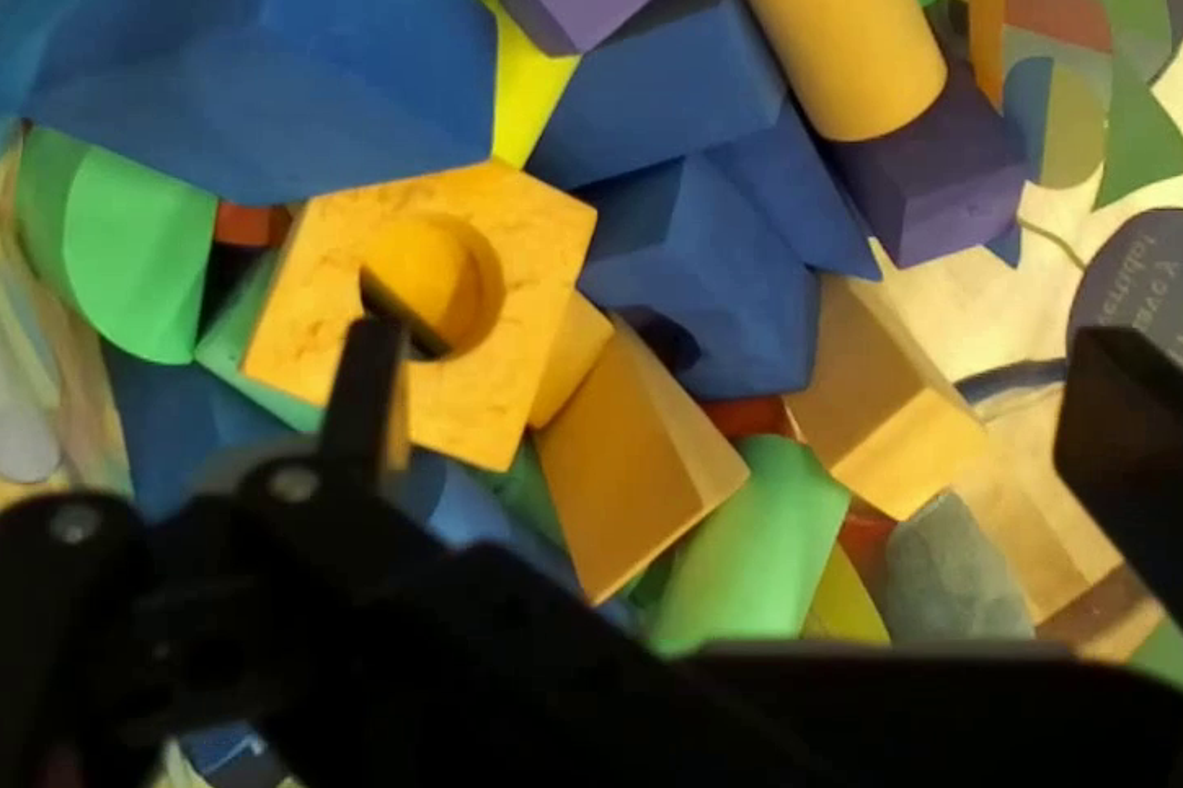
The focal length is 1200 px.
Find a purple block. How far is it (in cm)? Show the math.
Location: (935, 180)
Edges: (868, 219), (1013, 130)
Span in the image = √((1013 − 868)² + (219 − 130)²) = 170 px
Real span ≈ 4.6 cm
Distance from the camera = focal length × real span ÷ span in the image = 1200 × 4.6 ÷ 170 = 32.5 cm
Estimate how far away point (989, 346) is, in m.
0.456
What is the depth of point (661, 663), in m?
0.085
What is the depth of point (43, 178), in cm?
29.2
